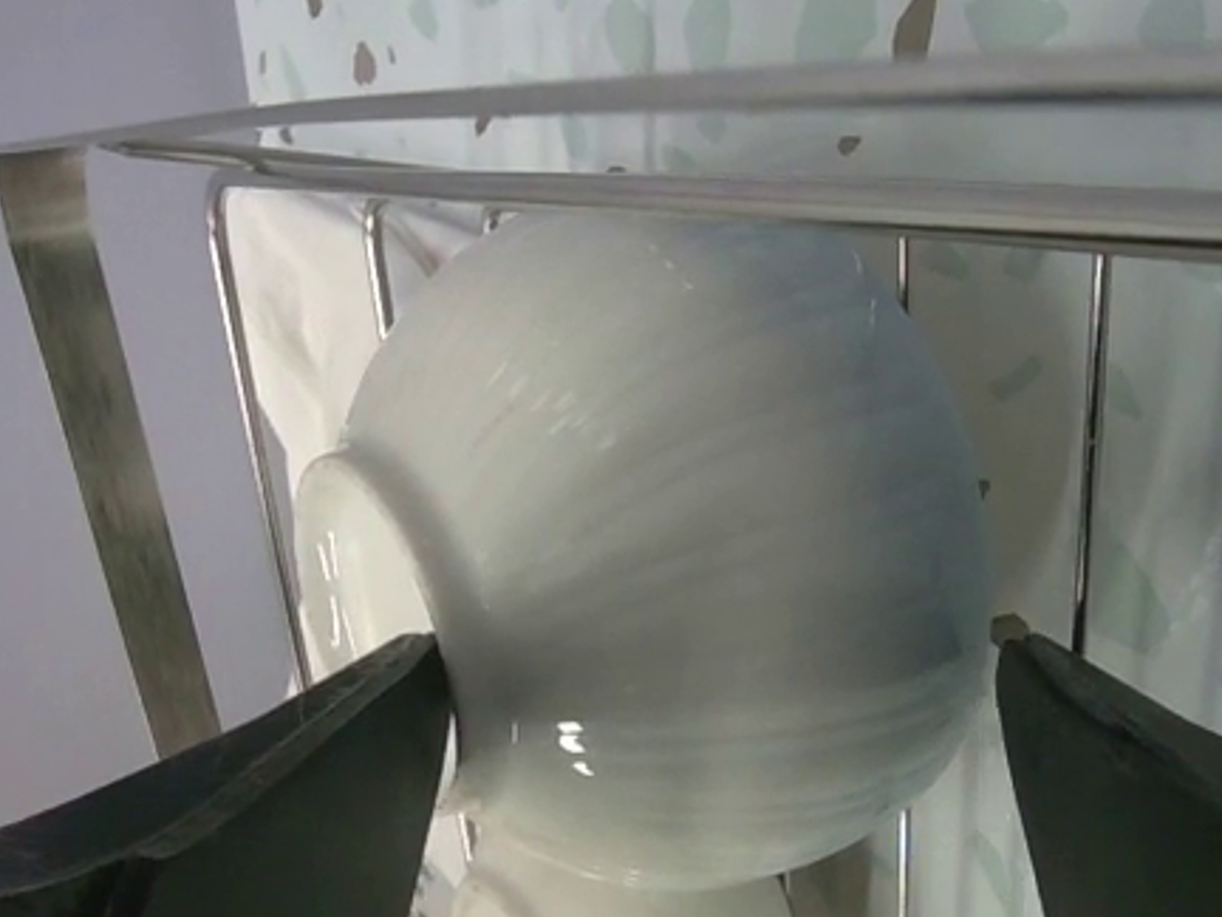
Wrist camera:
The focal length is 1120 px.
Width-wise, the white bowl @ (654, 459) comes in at 0.100m.
